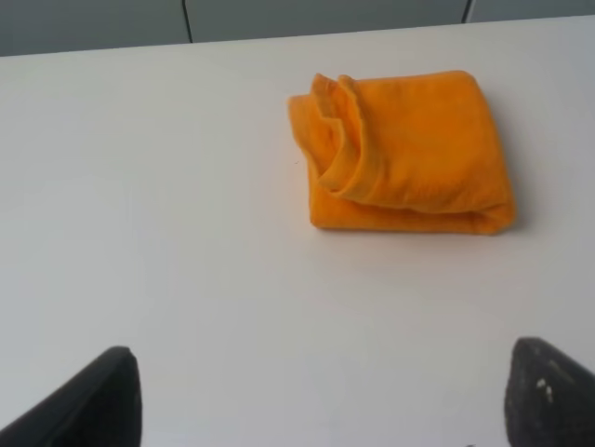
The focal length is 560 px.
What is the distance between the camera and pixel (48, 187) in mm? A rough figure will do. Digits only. 533
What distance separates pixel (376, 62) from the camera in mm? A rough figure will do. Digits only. 622
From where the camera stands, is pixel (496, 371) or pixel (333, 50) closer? pixel (496, 371)
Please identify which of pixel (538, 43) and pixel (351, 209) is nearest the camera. pixel (351, 209)
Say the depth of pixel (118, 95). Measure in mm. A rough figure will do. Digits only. 593
